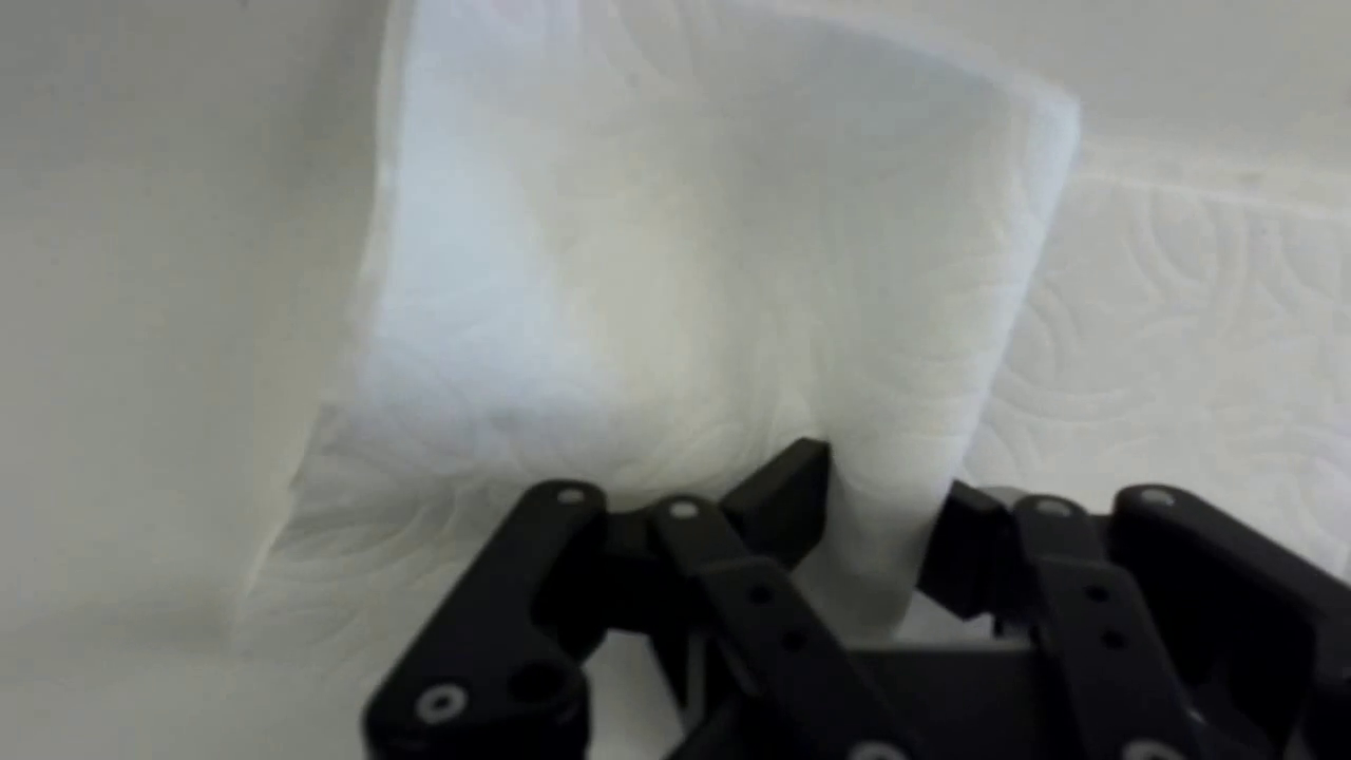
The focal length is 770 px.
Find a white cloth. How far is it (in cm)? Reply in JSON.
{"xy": [654, 297], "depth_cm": 15.3}
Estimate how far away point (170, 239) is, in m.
0.15
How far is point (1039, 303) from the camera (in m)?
0.16
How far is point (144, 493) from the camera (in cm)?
15.9
